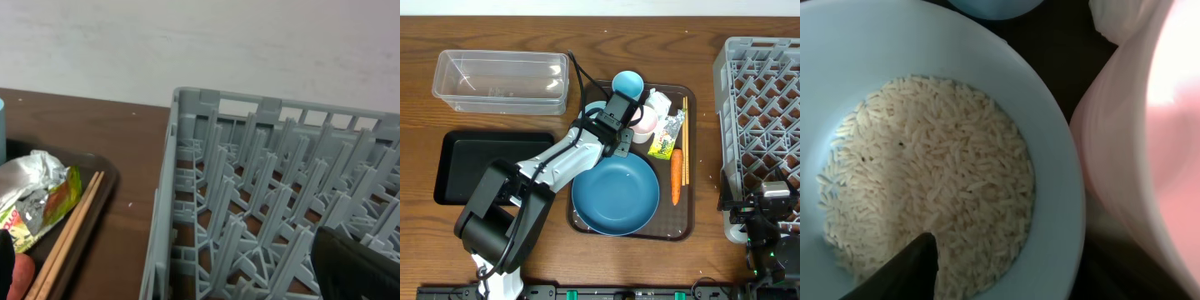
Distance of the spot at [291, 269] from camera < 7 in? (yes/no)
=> No.
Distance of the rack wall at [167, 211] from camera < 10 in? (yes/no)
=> Yes.
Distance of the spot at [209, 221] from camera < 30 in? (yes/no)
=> Yes.
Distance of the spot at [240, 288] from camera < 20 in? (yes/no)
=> Yes.
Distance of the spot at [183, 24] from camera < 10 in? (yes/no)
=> No.
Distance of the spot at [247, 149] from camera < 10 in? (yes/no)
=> No.
